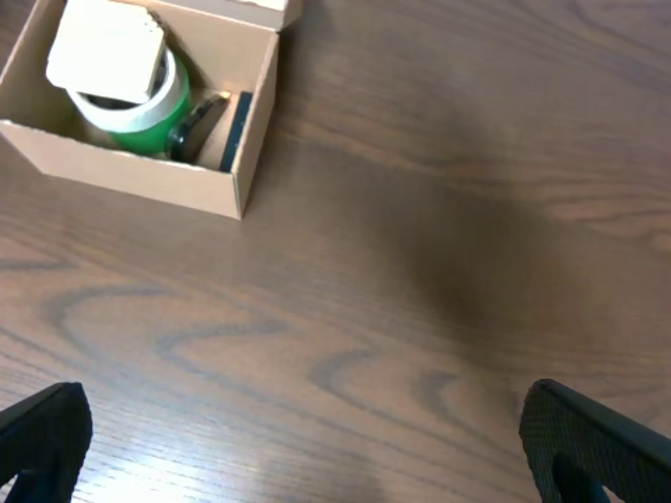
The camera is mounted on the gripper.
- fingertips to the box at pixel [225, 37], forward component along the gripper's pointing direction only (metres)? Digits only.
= 0.353
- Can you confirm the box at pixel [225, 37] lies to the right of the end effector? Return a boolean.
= false
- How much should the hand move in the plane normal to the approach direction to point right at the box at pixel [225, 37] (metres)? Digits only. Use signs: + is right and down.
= [-0.069, -0.076]
